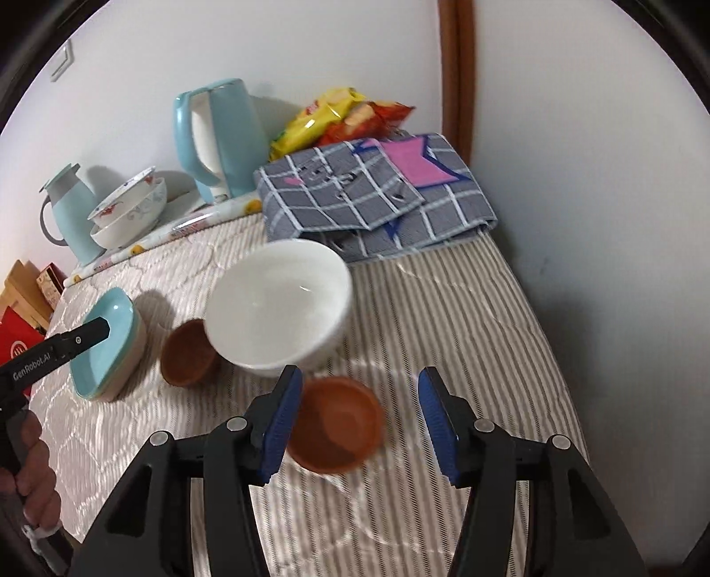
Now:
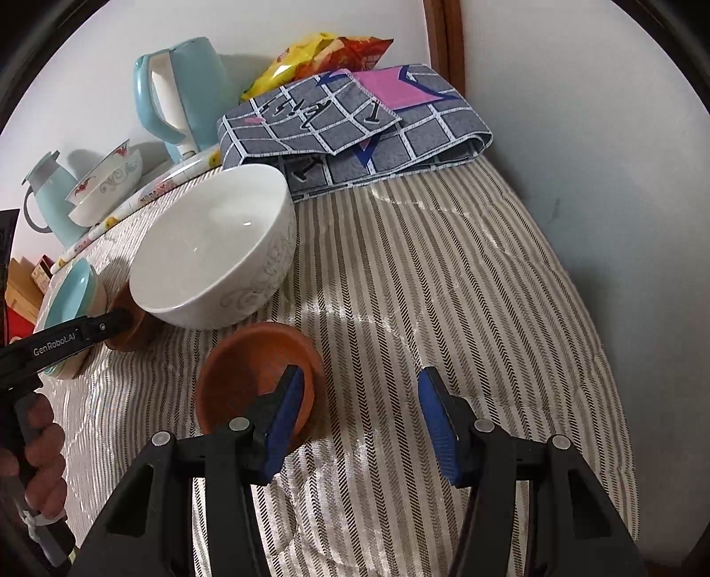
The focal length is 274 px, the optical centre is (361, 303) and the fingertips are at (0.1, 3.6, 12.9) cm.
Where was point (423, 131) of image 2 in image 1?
[441, 212]
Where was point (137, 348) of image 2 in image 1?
[199, 384]
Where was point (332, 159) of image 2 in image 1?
[366, 232]
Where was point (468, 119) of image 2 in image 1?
[478, 204]
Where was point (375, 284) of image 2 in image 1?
[405, 345]
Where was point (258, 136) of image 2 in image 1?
[302, 203]
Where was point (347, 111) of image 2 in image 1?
[377, 184]
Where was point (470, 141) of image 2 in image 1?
[478, 225]
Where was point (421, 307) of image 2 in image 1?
[438, 364]
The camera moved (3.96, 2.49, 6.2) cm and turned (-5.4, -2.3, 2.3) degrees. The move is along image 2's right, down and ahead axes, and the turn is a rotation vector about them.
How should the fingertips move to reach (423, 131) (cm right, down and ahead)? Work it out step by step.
In image 1: (441, 212)
Lens distortion: too large to triangulate
Depth by eye ≈ 21.0 cm
Right of the camera ≈ 5.7 cm
Down from the camera ≈ -15.8 cm
Offset = (right, down, depth) − fingertips = (5.7, -15.8, 21.0) − (0.1, 3.6, 12.9) = (5.6, -19.4, 8.1) cm
Between the fingers? no
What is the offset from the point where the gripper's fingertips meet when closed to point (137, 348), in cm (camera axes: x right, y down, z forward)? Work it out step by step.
In image 1: (199, 384)
Lens distortion: too large to triangulate
Depth by eye ≈ 15.8 cm
Right of the camera ≈ -17.5 cm
Down from the camera ≈ 3.5 cm
Offset = (right, down, depth) − fingertips = (-17.5, 3.5, 15.8) − (0.1, 3.6, 12.9) = (-17.6, -0.1, 2.9) cm
Between the fingers? no
